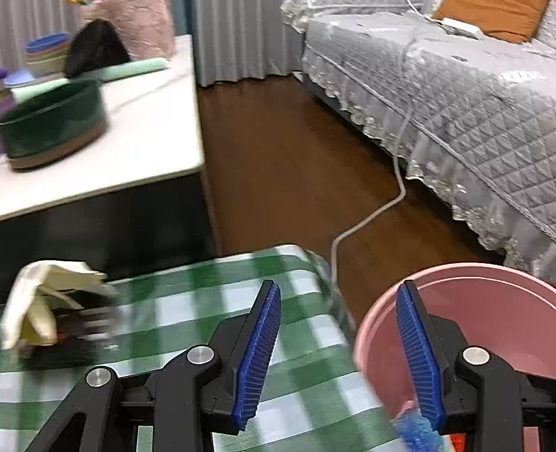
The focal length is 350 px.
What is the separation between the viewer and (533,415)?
5.5cm

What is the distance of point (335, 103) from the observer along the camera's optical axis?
131.2 cm

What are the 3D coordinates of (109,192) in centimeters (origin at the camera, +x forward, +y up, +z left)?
(26.8, 2.5, 14.1)

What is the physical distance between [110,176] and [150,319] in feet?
0.407

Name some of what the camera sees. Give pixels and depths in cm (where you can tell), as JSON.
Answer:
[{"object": "dark green bowl", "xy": [55, 125], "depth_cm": 30.0}, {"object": "white cable", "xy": [402, 188]}, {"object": "grey quilted sofa", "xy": [540, 125], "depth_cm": 43.8}, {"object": "white-topped sideboard", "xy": [140, 148], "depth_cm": 31.7}]

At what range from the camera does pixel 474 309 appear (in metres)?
0.352

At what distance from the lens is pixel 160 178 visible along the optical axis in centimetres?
27.4

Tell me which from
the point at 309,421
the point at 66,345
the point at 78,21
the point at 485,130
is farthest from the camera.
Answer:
the point at 78,21

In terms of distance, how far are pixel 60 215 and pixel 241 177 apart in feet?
2.844

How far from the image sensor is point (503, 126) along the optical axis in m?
0.520

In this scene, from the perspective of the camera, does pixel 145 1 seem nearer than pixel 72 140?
No

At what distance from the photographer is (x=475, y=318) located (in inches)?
14.08

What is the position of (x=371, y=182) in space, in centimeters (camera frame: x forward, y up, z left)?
(102.5, 12.9, -28.1)

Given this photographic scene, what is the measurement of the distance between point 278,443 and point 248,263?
0.169 metres

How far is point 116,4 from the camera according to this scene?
1.986 feet

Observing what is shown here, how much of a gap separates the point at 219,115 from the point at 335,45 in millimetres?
665

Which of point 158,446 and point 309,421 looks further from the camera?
point 309,421

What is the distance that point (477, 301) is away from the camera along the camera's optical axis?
0.346 m
